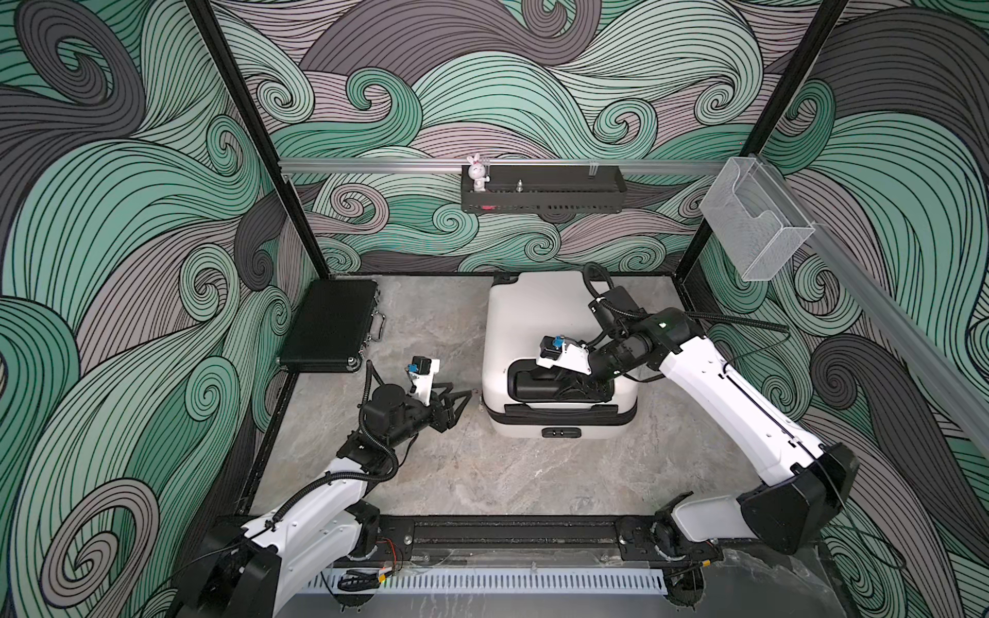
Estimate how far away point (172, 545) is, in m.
0.668
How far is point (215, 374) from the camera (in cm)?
78.5
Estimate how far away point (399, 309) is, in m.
1.148
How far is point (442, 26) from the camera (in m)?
0.763
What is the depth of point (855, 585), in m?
0.683
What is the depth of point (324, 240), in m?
1.168
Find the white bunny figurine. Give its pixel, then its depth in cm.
(476, 170), 89.8 cm
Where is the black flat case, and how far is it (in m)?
(331, 322), 1.049 m
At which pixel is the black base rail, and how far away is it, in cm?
(651, 536), 74.5 cm
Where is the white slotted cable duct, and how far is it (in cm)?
(572, 579), 71.0 cm
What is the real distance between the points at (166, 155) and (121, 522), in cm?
60.7
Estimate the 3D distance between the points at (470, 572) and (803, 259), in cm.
94.0
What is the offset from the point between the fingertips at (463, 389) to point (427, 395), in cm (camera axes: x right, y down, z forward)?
-6.3, -0.8, -8.8
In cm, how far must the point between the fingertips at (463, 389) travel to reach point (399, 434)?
17.4
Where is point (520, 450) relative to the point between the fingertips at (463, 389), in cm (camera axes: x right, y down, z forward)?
12.9, 15.7, 6.1
